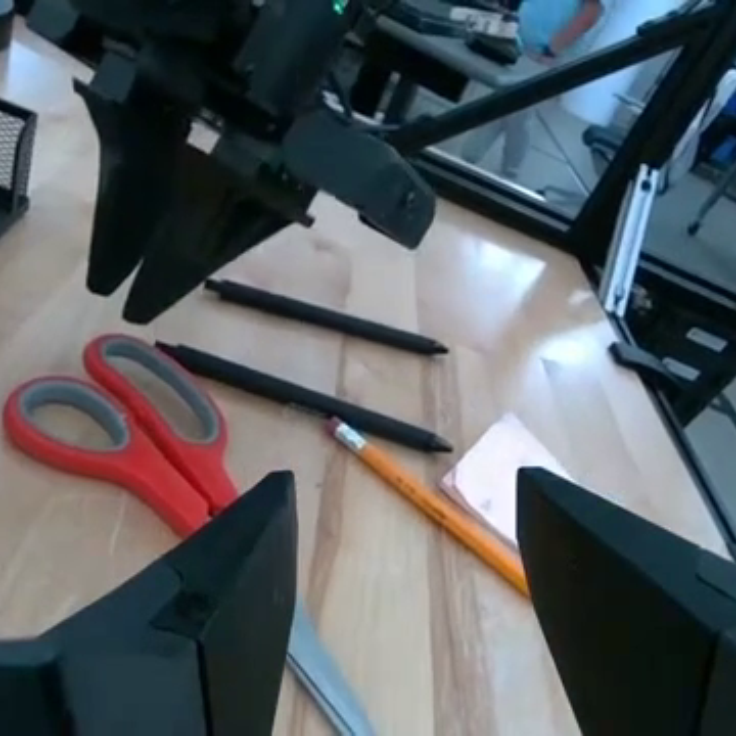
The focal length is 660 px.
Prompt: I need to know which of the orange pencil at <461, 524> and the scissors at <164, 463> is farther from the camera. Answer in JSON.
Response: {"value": "orange pencil"}

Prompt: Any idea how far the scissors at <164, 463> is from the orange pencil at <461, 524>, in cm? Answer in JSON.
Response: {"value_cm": 12.2}

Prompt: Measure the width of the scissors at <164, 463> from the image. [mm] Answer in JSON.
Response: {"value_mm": 75}

